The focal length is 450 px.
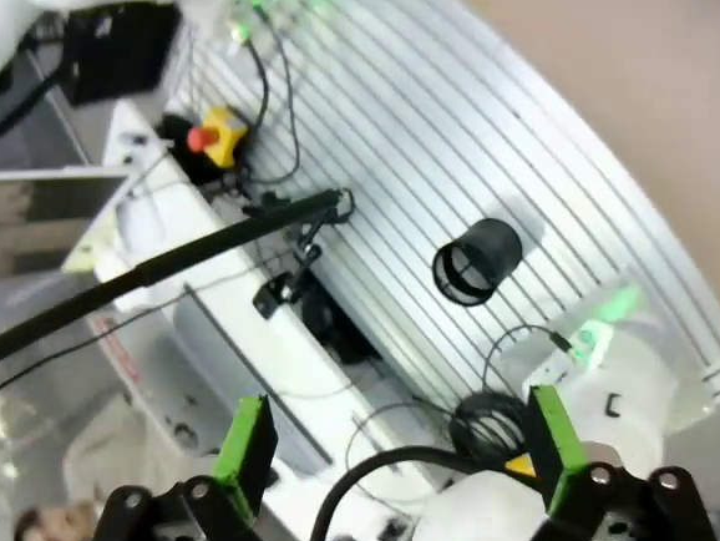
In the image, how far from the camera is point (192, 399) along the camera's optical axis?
85.8cm

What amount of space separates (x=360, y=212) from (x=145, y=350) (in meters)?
0.55

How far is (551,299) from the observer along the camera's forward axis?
54.6cm

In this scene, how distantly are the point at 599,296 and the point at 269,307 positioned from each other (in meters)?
0.49

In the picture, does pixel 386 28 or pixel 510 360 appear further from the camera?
pixel 510 360

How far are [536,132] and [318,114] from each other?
32.9cm

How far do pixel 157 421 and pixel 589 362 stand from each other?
2.406 ft

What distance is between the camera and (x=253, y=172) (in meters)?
0.79

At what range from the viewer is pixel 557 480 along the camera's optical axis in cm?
9.6

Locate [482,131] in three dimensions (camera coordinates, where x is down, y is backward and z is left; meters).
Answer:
(-0.172, -0.527, -0.150)

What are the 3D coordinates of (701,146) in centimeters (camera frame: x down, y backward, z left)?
(-10.2, -27.8, -27.1)

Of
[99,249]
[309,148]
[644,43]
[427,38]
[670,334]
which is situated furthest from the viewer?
[99,249]

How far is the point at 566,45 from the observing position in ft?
1.04

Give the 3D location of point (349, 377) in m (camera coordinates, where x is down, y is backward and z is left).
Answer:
(0.170, -0.710, 0.017)

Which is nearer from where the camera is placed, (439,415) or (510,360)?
(510,360)

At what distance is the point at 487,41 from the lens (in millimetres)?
478

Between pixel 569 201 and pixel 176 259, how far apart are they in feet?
1.42

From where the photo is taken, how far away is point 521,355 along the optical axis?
596 millimetres

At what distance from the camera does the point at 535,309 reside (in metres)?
0.57

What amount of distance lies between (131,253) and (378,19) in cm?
74.6

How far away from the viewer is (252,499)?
4.07 inches

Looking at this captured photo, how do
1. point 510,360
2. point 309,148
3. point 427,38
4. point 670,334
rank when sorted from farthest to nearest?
point 309,148 → point 510,360 → point 427,38 → point 670,334

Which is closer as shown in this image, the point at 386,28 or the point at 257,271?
the point at 386,28
